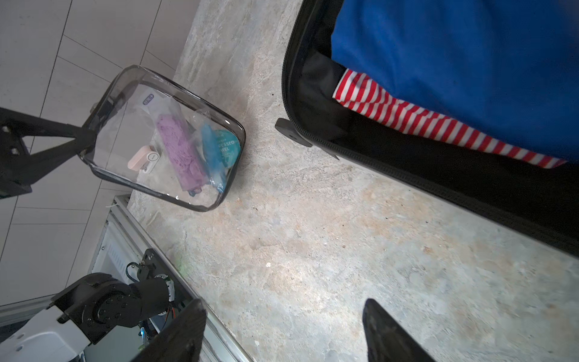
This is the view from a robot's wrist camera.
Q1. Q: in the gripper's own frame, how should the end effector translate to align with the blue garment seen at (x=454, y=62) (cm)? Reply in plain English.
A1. Translate 13 cm to the right and 10 cm up.

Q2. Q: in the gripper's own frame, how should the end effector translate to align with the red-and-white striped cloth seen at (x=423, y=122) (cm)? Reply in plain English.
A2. Translate 14 cm to the right and 6 cm up.

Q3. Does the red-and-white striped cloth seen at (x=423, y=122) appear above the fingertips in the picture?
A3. Yes.

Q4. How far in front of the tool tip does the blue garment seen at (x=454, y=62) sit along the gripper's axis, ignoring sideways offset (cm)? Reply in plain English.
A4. Something like 11 cm.

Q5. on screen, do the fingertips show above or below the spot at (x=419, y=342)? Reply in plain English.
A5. In the frame, the fingertips are above the spot at (x=419, y=342).

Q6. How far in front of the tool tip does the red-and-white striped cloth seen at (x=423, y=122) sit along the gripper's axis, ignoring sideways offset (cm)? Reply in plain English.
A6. Still 14 cm.

